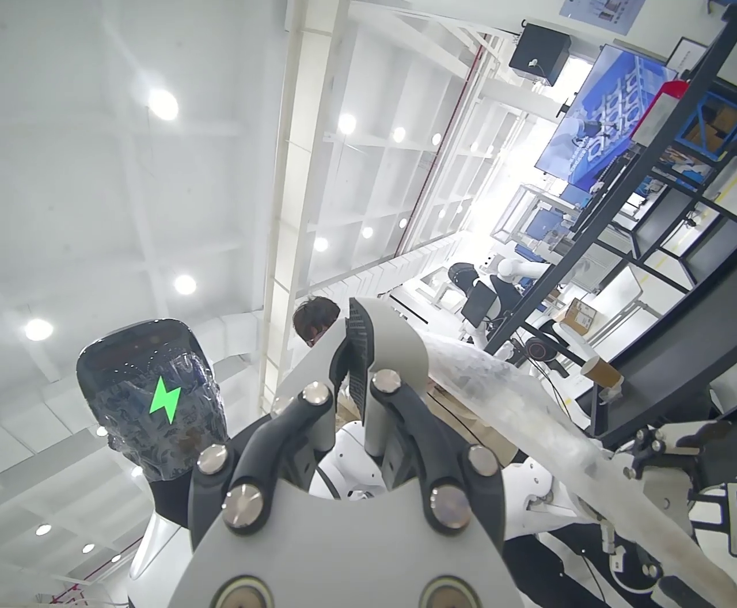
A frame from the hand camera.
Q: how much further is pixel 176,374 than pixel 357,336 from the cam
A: 27 cm
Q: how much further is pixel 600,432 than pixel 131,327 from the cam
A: 28 cm
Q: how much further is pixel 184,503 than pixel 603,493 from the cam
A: 14 cm
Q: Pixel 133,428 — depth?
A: 34 cm
